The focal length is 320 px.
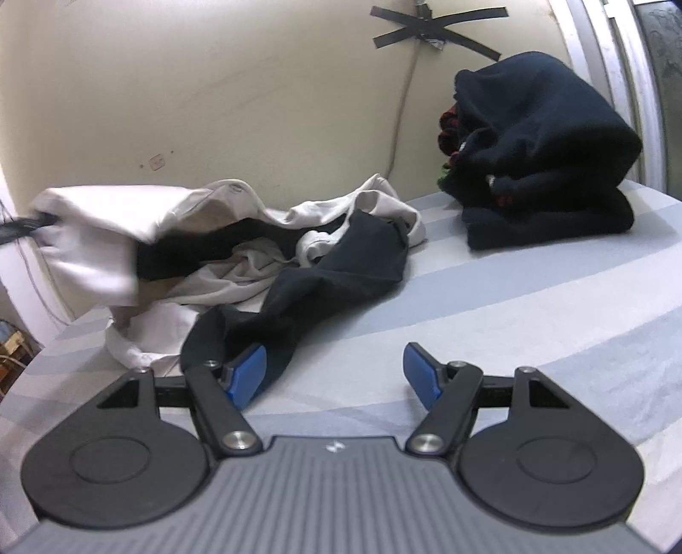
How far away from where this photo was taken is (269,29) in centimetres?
35.7

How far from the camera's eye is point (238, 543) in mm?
33

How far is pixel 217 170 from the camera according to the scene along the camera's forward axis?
0.47m

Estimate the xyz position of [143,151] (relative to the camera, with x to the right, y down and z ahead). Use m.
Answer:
(-0.365, -0.233, 0.442)

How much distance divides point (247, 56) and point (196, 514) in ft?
1.74

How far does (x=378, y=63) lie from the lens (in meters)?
0.39

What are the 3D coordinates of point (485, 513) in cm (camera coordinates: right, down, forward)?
(2.3, 3.8, 3.8)

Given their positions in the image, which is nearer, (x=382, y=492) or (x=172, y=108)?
(x=382, y=492)

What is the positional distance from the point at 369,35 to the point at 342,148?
0.19 metres

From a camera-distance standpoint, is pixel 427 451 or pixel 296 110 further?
pixel 296 110

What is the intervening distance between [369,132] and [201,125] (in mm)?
273

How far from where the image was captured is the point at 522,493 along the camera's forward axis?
3.9cm

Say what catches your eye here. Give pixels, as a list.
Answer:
- striped bed sheet (511, 307)
- cable (400, 111)
- long black garment (341, 264)

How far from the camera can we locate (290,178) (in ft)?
1.59

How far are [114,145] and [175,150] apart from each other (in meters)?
0.15

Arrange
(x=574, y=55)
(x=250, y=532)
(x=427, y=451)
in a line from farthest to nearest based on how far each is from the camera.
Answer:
(x=574, y=55) > (x=427, y=451) > (x=250, y=532)

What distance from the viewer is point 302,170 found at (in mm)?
478

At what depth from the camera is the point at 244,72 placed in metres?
0.39
